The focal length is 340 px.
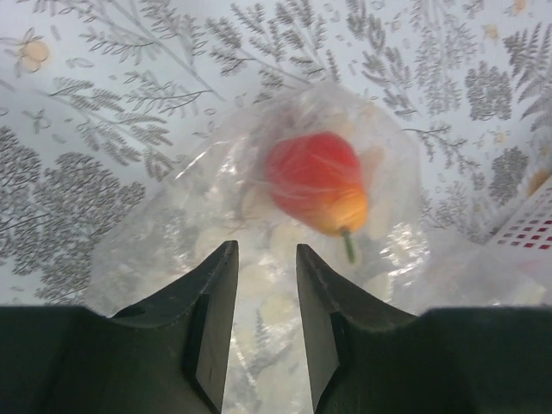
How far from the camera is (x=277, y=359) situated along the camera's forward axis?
278 mm

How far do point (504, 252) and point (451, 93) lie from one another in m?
0.156

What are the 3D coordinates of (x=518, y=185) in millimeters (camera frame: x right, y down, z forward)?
(268, -27, 359)

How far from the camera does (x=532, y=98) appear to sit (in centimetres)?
34.1

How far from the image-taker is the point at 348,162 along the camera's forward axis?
198 mm

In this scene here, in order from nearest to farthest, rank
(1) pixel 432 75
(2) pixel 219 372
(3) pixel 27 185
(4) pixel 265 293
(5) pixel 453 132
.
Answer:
(2) pixel 219 372
(3) pixel 27 185
(4) pixel 265 293
(1) pixel 432 75
(5) pixel 453 132

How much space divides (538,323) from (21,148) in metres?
0.225

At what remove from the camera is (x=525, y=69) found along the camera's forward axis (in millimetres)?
328

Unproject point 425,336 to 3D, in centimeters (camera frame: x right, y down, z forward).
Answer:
(1.7, 1.4, 3.6)

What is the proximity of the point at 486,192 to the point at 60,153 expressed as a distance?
372mm

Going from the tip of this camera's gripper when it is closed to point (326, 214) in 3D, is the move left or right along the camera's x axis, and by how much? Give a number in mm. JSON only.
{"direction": "right", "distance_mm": 32}

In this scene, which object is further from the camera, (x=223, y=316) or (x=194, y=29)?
(x=194, y=29)

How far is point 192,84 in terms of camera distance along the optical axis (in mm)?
211

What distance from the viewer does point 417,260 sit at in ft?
1.047

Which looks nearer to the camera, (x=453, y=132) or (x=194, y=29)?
(x=194, y=29)

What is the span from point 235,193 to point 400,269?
0.582ft

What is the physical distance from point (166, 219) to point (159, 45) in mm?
106

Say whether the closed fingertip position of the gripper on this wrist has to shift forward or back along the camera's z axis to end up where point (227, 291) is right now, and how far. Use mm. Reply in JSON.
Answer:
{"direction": "back", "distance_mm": 33}

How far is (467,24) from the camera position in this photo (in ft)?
0.947

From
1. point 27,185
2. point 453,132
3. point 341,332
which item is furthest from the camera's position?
point 453,132

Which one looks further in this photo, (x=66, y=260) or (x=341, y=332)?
(x=66, y=260)

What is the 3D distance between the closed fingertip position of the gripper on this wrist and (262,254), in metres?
0.106

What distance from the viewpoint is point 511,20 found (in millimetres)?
308

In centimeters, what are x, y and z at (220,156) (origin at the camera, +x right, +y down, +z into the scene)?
(-3.3, -3.6, 22.7)

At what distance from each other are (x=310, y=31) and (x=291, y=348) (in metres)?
0.245

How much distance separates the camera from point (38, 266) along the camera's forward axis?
197 millimetres

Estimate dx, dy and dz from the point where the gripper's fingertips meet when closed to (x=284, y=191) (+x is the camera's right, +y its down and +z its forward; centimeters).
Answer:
(1.0, -2.9, 5.1)
